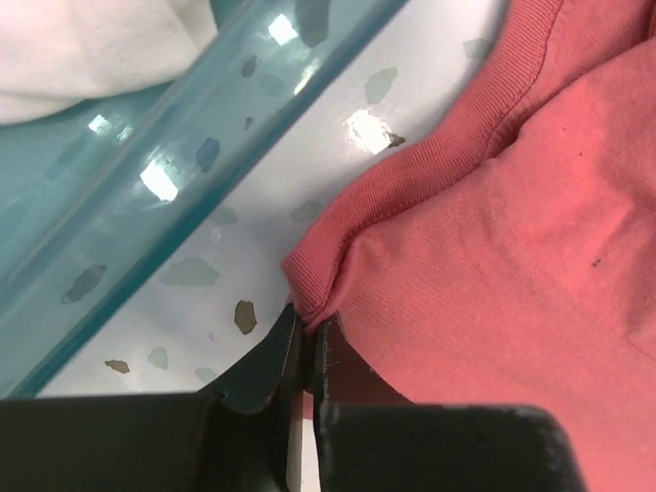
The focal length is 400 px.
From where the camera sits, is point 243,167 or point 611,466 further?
point 611,466

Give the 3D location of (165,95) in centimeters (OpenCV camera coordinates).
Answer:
(-5.3, -4.8, 12.4)

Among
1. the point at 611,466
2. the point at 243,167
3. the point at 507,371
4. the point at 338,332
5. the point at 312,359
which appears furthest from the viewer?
the point at 611,466

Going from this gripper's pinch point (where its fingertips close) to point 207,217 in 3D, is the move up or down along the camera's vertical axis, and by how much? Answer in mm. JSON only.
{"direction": "up", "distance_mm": 35}

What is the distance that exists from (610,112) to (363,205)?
0.301 ft

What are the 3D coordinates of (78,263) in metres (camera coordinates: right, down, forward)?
(-0.089, 0.005, 0.137)

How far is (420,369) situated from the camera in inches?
6.15

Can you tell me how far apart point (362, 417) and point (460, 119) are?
0.411 ft

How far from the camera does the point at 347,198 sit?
0.137m

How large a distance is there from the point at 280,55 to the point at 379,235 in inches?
2.63

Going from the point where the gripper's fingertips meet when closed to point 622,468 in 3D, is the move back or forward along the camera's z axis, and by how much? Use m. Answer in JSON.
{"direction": "forward", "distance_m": 0.042}

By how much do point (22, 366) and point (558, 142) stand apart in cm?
20.9

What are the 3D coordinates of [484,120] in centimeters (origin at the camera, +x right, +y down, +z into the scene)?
(5.1, -4.4, 13.6)

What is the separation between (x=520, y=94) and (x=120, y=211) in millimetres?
141

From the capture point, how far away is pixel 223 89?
0.127 meters

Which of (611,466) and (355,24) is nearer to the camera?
(355,24)

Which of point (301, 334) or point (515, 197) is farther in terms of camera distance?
point (515, 197)

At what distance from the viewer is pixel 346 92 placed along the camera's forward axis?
0.133 m

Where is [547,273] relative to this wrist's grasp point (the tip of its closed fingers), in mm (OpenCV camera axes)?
(89, -15, 1)

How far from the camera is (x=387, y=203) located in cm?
14.0

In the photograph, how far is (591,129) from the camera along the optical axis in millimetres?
138

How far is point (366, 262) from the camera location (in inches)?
5.50

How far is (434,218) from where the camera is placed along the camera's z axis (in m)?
0.138

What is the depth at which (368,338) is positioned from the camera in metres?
0.148

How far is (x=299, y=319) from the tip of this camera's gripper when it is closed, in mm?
21

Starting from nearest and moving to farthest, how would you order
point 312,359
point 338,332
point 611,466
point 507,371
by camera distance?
1. point 312,359
2. point 338,332
3. point 507,371
4. point 611,466

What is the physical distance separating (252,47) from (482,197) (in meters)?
0.090
